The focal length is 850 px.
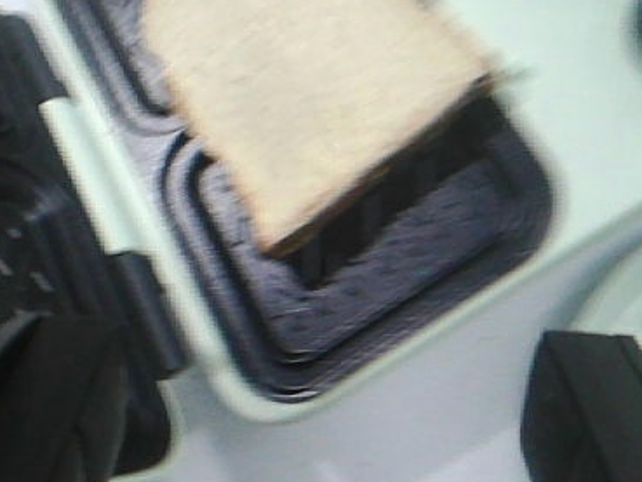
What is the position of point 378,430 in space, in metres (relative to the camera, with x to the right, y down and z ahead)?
(0.024, 0.080, 0.366)

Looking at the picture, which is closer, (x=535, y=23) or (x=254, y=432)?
(x=535, y=23)

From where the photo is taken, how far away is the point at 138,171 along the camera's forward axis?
0.35 metres

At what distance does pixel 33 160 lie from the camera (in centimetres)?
31.9

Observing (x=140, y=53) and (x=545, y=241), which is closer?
(x=545, y=241)

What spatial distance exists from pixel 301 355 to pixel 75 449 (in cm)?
23.0

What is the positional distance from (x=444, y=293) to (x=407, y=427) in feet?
0.26

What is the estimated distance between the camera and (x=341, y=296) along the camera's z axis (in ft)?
1.06

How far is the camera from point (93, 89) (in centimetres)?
37.0

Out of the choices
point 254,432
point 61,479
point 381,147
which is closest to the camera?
point 61,479

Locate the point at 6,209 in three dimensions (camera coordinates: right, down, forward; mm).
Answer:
(-108, -11, 294)

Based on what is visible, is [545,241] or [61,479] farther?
[545,241]

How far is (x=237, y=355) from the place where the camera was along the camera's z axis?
0.33 metres

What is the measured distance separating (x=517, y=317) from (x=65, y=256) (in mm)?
183

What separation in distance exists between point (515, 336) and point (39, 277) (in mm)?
190

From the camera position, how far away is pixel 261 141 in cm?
31.9

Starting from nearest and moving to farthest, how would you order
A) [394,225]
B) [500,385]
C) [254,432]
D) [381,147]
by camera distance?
1. [381,147]
2. [394,225]
3. [500,385]
4. [254,432]

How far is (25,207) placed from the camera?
302 mm

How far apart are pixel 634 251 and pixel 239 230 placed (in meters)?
0.15

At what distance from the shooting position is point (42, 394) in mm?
96

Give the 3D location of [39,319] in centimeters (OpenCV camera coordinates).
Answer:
(-3.5, 1.0, 10.9)

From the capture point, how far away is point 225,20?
0.34m

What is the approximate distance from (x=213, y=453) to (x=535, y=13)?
0.756 feet
